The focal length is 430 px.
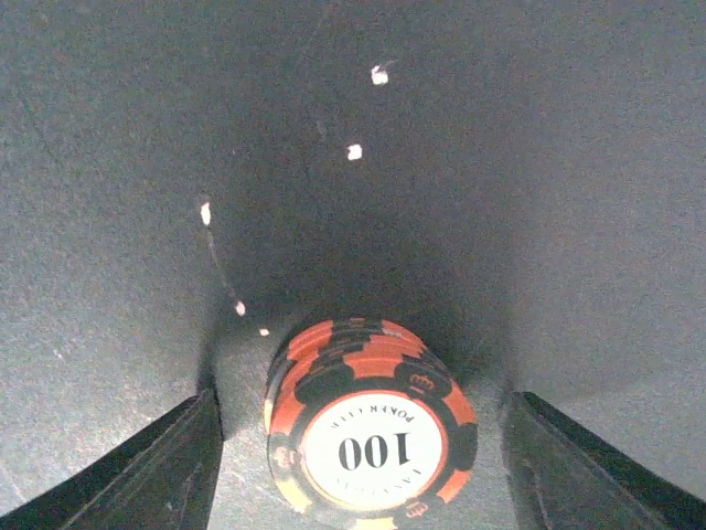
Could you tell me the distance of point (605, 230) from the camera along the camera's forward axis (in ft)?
0.285

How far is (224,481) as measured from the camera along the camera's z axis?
0.102 meters

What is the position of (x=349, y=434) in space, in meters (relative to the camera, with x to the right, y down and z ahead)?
(0.000, 0.030, 0.077)

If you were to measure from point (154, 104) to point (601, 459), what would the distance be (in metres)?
0.092

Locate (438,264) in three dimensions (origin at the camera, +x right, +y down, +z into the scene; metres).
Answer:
(0.018, 0.000, 0.088)

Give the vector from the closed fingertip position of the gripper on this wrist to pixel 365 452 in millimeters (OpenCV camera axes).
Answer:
(0, 0, -18)

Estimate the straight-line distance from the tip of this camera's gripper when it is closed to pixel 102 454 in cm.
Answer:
6.0

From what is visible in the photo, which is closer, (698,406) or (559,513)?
(559,513)

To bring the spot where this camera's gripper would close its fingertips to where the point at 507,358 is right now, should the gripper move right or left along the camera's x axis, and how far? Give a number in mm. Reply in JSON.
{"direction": "right", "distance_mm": 32}

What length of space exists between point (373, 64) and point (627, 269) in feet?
0.218

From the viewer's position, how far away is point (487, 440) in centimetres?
10.2

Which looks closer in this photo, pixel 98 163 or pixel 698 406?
pixel 98 163

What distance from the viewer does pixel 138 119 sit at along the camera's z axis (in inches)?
3.02

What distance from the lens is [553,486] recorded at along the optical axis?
2.90 inches

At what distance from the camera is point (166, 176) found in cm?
8.0

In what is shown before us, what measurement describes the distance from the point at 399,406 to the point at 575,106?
0.064 m

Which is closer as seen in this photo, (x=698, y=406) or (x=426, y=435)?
(x=426, y=435)

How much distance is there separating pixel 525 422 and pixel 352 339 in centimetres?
3.8

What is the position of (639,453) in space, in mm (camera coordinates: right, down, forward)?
(71, 46, 105)

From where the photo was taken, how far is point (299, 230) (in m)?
0.084

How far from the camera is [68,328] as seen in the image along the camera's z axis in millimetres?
88

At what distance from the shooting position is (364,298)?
0.089 m

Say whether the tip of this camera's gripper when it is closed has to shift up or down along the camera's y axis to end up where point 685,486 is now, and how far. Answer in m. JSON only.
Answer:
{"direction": "down", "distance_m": 0.023}

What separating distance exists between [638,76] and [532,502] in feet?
0.269

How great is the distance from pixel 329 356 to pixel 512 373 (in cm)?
4.5
